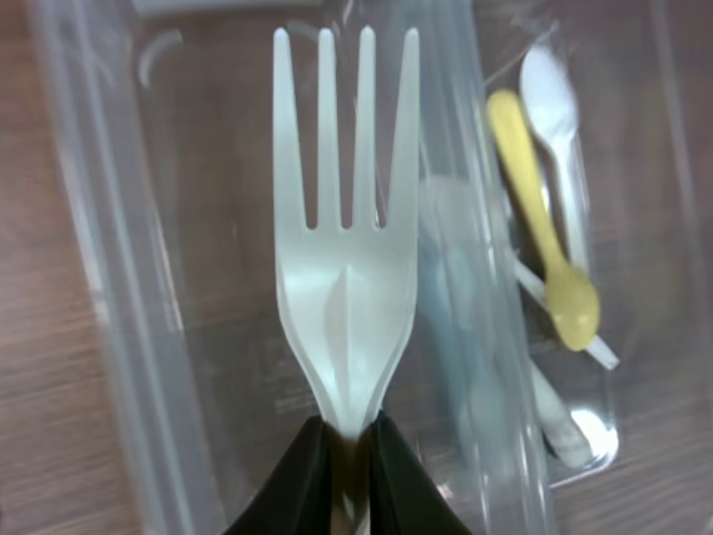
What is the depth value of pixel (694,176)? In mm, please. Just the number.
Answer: 325
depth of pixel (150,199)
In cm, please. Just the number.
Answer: 23.7
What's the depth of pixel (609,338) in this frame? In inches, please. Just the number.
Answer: 12.1
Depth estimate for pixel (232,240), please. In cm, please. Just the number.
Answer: 24.7
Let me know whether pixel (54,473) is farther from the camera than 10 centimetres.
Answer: yes
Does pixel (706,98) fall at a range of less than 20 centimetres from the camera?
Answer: no
